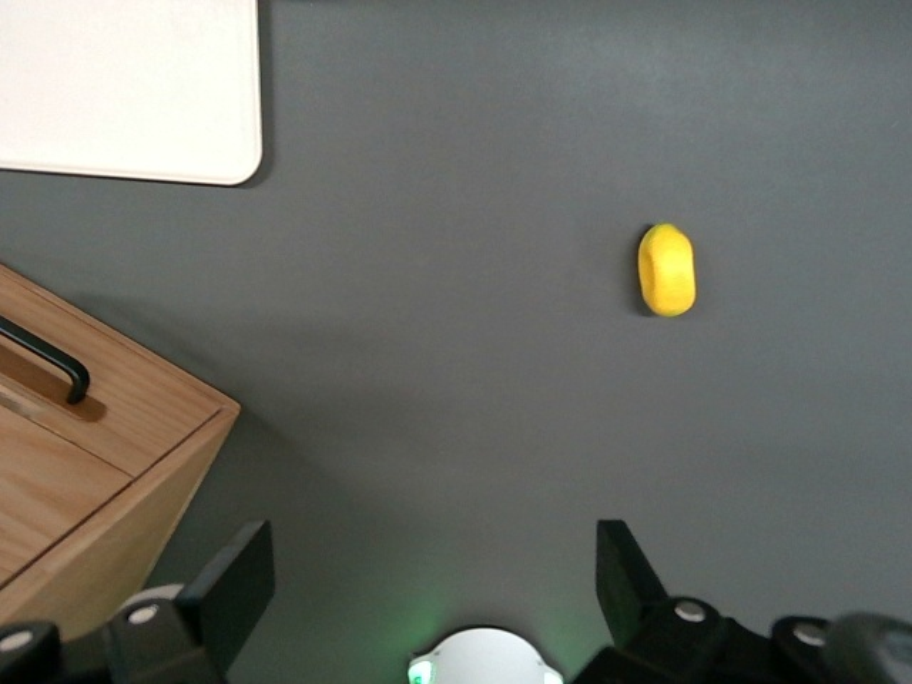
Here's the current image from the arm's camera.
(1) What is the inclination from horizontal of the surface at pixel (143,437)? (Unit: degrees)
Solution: ~90°
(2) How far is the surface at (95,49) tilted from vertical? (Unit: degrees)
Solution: ~89°
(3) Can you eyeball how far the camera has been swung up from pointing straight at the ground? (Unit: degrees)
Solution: ~18°
